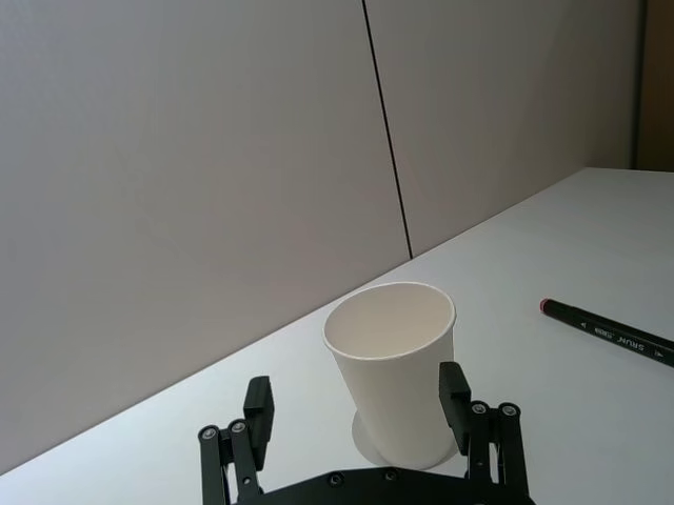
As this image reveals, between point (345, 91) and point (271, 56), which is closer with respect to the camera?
point (271, 56)

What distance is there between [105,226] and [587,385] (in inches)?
17.15

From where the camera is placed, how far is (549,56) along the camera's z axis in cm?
64.6

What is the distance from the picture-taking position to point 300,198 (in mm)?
480

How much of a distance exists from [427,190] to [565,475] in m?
0.387

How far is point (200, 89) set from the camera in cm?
39.8

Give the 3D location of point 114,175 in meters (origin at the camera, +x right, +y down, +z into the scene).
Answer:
(-0.205, -0.065, 0.375)

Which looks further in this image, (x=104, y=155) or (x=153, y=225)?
(x=153, y=225)

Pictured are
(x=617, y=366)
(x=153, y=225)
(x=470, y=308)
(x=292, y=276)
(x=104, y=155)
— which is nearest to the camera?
(x=617, y=366)

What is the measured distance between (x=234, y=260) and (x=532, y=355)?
0.311 meters

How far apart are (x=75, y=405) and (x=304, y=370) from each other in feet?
0.732

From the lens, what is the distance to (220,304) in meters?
0.457

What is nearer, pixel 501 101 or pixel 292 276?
pixel 292 276

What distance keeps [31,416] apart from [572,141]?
85.4cm

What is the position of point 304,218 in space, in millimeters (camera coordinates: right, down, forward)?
(-40, -33, 490)

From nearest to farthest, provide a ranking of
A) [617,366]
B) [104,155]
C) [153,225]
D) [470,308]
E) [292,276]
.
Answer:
[617,366] → [104,155] → [153,225] → [470,308] → [292,276]

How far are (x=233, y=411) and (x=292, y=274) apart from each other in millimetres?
169

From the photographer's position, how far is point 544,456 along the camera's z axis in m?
0.281

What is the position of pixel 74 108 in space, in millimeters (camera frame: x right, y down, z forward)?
(-224, -117, 348)

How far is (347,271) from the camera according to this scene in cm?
53.8

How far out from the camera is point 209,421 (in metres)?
0.382

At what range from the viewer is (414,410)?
0.832ft

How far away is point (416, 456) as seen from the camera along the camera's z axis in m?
0.279
